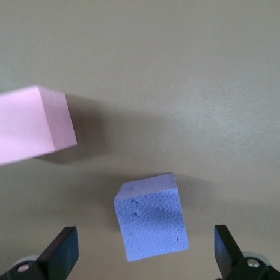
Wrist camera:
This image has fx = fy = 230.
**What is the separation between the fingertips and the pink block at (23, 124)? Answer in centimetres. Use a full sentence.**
Distance from the claw tips to the pink block at (23, 124) is estimated at 13.9 centimetres.

